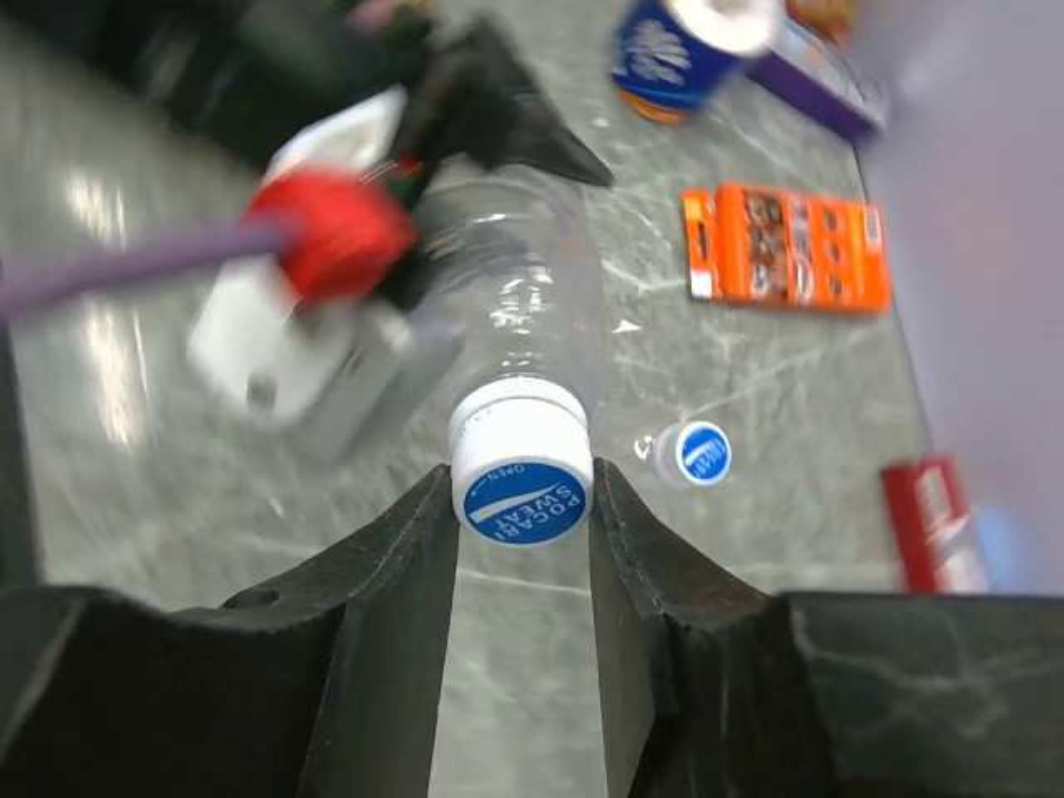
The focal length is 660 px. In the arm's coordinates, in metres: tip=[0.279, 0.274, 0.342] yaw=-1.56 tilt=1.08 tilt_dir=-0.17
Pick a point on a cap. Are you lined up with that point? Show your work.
Cap: pixel (522, 474)
Spot straight below the gripper: (521, 476)
Offset right in the image ~ -0.007 m
Offset up in the image ~ -0.001 m
Image right, in the arm's axes = (cos(yaw), sin(yaw)) = (cos(-1.56), sin(-1.56)) = (0.011, -1.000)
Image up, in the arm's axes = (-sin(yaw), cos(yaw)) = (1.000, 0.011)
Move = offset right * image right + offset up * image up = -0.007 * (0.011, -1.000) + (-0.001) * (1.000, 0.011) = (-0.001, 0.007) m
Goal = tip + move = (0.279, 0.274) + (-0.001, 0.007) = (0.278, 0.281) m
Length of the move = sqrt((-0.001)**2 + 0.007**2) = 0.007 m
Lined up (within 0.02 m)? 0.007 < 0.02, so yes
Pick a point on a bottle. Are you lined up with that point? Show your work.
Bottle: pixel (519, 373)
Spot straight below the gripper: (521, 476)
Offset right in the image ~ -0.005 m
Offset up in the image ~ 0.020 m
Image right, in the arm's axes = (cos(yaw), sin(yaw)) = (cos(-1.56), sin(-1.56)) = (0.011, -1.000)
Image up, in the arm's axes = (-sin(yaw), cos(yaw)) = (1.000, 0.011)
Move = offset right * image right + offset up * image up = -0.005 * (0.011, -1.000) + 0.020 * (1.000, 0.011) = (0.020, 0.005) m
Goal = tip + move = (0.279, 0.274) + (0.020, 0.005) = (0.299, 0.279) m
Length of the move = sqrt(0.020**2 + 0.005**2) = 0.021 m
Lined up (within 0.02 m)? 0.021 >= 0.02, so no
